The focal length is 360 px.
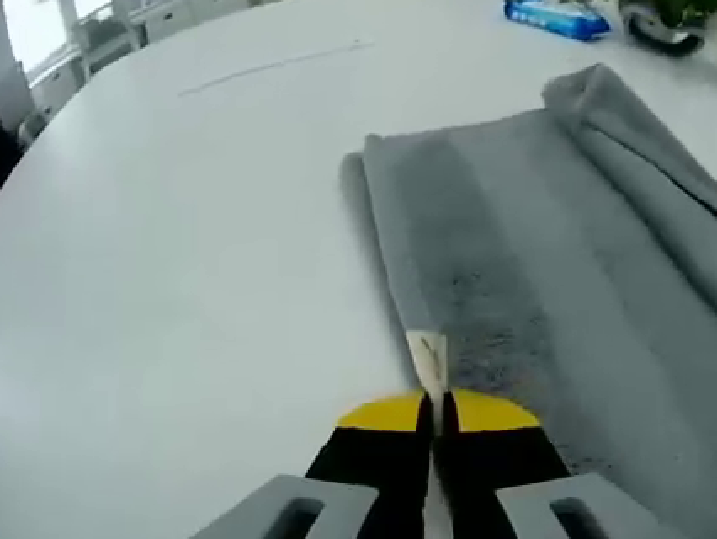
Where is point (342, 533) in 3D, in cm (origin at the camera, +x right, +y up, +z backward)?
(-0.6, -4.8, -5.2)

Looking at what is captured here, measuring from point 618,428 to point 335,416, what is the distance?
0.351 feet

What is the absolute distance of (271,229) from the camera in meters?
0.203

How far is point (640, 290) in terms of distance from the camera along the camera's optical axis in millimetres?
120

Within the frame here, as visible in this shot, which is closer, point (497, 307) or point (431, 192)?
point (497, 307)

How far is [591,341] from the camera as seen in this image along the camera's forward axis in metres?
0.114

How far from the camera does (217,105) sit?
0.334 meters

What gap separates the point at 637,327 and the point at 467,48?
1.259ft

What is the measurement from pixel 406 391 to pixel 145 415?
0.425ft

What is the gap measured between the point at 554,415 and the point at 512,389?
18 millimetres

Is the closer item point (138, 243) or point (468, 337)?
point (468, 337)

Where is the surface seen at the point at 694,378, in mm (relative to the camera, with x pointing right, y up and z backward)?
(129, -48, -89)

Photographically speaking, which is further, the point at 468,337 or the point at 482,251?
the point at 482,251

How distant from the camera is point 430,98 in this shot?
0.909ft

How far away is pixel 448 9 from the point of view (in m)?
0.504

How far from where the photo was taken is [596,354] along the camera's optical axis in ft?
0.360

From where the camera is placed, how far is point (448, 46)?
0.363 meters

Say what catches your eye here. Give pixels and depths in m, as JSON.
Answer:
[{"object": "grey towel", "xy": [551, 288], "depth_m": 0.132}, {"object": "white counter", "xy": [130, 272], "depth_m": 0.203}]
